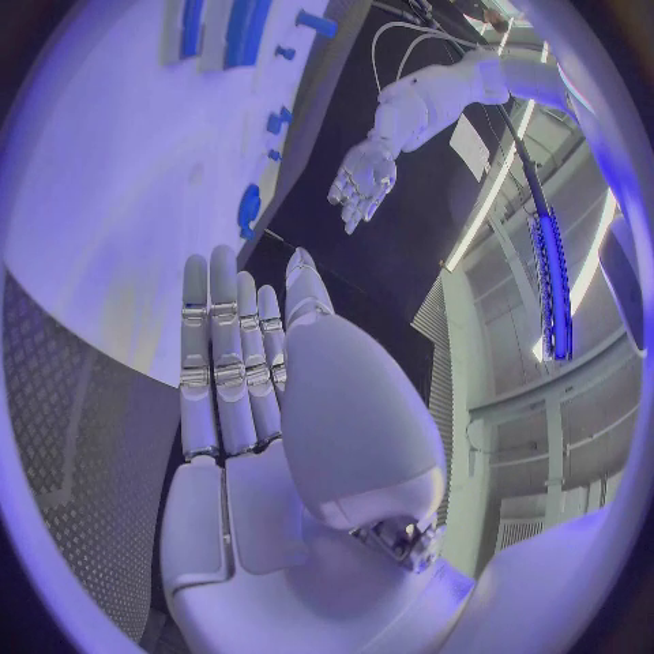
the point at [360, 256] distance from lens - 1.059 m
the point at [391, 333] camera distance - 1.178 m
the point at [431, 247] depth - 0.977 m
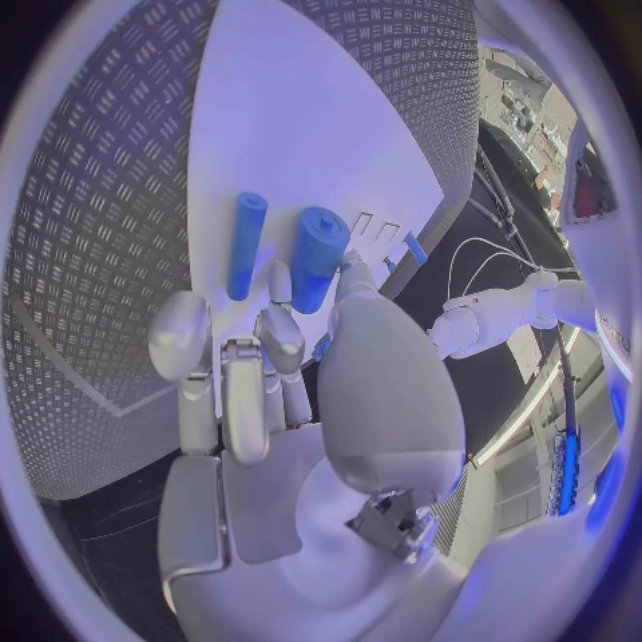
the thin blue rod at [245, 244] distance from lens - 0.077 m
the point at [309, 198] camera distance - 0.101 m
the point at [217, 306] depth - 0.111 m
